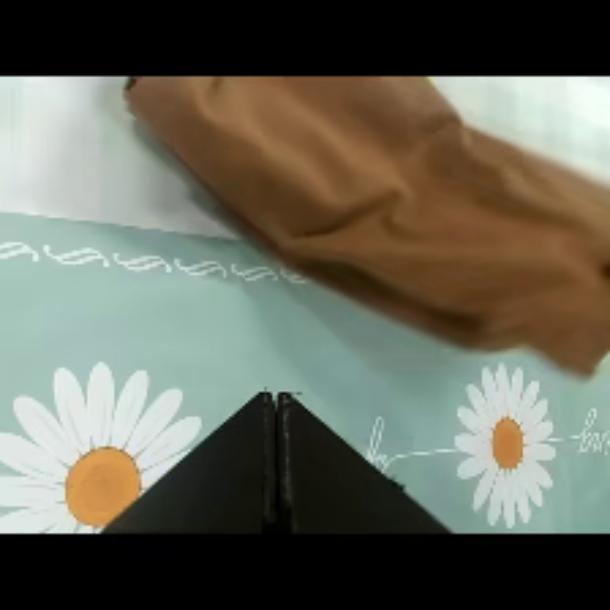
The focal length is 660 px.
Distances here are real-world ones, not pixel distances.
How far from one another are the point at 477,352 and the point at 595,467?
0.170 meters

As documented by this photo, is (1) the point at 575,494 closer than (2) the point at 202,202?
No

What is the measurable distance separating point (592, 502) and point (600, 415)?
0.245ft

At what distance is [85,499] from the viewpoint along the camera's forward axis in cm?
31.2

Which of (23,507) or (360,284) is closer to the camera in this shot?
(23,507)

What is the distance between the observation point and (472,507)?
0.464 m

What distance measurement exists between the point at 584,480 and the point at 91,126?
1.533 feet

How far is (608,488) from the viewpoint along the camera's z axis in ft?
1.842

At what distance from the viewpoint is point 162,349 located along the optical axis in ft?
1.129

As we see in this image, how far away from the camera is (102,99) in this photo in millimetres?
340

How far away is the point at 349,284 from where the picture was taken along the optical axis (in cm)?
41.6

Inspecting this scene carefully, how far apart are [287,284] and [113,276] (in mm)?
109

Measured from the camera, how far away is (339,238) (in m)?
0.380

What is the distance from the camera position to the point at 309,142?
37.1 centimetres

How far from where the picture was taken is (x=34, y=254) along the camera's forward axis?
31.3cm

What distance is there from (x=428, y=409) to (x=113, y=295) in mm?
234

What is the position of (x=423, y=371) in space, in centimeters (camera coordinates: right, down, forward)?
(9.6, 3.9, 45.2)

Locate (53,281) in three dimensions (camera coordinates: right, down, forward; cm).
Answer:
(-11.2, -1.6, 31.6)

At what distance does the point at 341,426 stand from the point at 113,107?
0.227 metres

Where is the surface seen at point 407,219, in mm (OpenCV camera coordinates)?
(75, -59, 400)
